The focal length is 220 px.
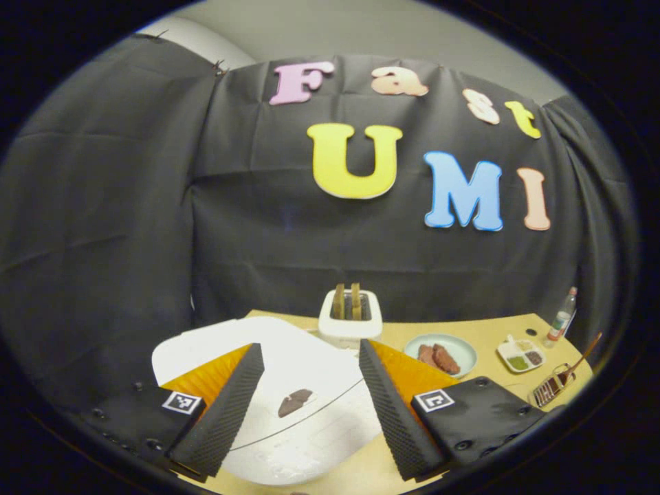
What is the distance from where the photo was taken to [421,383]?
3.33 inches

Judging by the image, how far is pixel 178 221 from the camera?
2.562 feet

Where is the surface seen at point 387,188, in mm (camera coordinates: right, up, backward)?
(200, 229, -711)

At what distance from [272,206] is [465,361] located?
85.9cm

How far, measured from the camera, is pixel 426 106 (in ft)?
2.036

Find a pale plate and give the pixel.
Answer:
[465,348]

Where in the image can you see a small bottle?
(561, 317)

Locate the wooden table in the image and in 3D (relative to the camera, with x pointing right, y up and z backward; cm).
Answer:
(485, 330), at (55.3, -32.1, -57.5)

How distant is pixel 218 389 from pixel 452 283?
82.8cm

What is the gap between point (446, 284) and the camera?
2.391 feet

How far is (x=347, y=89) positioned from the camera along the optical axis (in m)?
0.662

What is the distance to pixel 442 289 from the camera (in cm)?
73.5

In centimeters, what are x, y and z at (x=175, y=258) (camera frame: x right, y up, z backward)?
(-65.7, -5.6, -77.5)

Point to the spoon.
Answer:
(566, 374)

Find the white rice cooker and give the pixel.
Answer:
(279, 357)

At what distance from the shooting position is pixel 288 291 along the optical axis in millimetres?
833

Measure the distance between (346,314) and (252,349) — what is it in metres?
0.379

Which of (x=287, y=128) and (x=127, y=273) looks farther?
(x=287, y=128)

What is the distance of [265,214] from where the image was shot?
31.51 inches

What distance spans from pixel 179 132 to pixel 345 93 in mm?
747

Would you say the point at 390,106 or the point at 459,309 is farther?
the point at 459,309

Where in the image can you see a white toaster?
(350,316)
